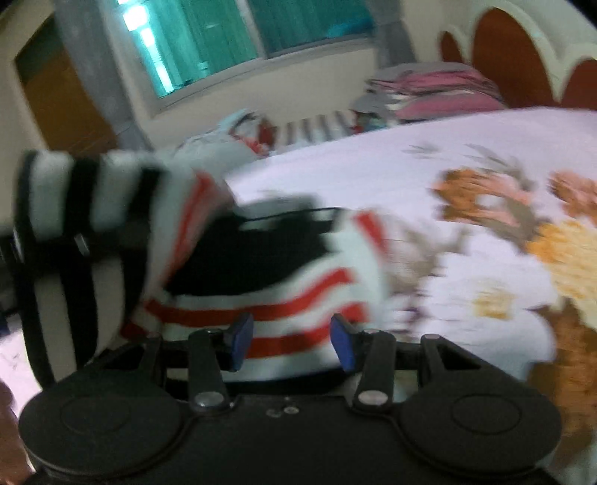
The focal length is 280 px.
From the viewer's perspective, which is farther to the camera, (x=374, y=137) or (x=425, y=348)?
(x=374, y=137)

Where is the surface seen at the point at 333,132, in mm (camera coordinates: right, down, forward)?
(198, -605, 1285)

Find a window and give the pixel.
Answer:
[223,37]

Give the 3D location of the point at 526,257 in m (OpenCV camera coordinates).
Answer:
(0.202, 0.003, 0.179)

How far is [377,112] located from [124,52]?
1.762 metres

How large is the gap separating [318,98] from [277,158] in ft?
4.472

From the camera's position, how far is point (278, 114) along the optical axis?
1613 mm

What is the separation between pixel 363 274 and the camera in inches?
8.37

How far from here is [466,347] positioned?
15.4 cm

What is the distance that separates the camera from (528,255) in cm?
17.9

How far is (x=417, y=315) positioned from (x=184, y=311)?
0.660ft

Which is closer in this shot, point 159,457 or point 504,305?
point 159,457

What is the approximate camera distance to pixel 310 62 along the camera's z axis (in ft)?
4.625

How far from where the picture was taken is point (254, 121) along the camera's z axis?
1.332 m

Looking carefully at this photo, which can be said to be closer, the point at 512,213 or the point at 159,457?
the point at 159,457

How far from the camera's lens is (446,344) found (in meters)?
0.078

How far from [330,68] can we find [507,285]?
5.625 ft

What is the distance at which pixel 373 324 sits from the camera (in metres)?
0.184
